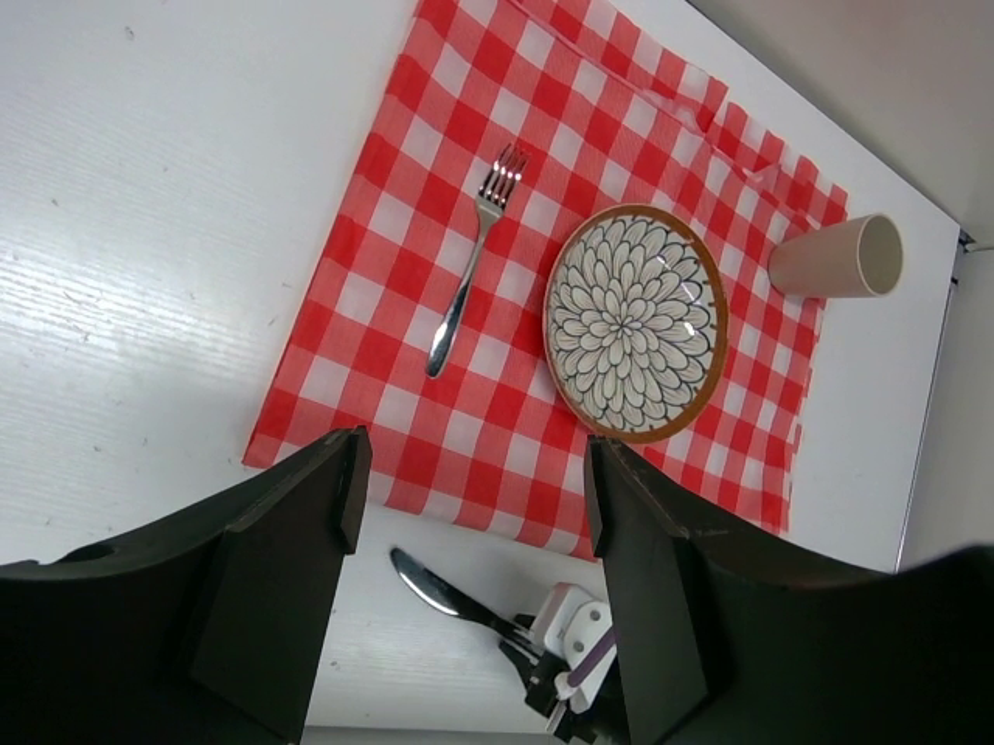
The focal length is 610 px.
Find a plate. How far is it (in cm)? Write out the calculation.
Position in the image: (637, 309)
Opposite edges: (636, 205), (636, 441)
Apparent span = 441 - 205 = 236 px
Physical span ~ 20.3 cm
Distance from the camera = focal length * physical span / apparent span = 610 * 20.3 / 236 = 52.5 cm
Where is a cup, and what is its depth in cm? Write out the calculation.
Position in the image: (847, 259)
Opposite edges: (832, 225), (837, 297)
Apparent span = sqrt((837 - 832)**2 + (297 - 225)**2) = 72 px
Physical span ~ 7.1 cm
Distance from the camera = focal length * physical span / apparent span = 610 * 7.1 / 72 = 60.2 cm
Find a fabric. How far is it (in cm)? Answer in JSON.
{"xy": [618, 123], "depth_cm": 54.0}
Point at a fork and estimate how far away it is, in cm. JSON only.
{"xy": [502, 179], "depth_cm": 49.0}
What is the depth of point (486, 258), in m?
0.487
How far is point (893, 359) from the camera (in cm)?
76.1
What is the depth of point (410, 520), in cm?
46.8
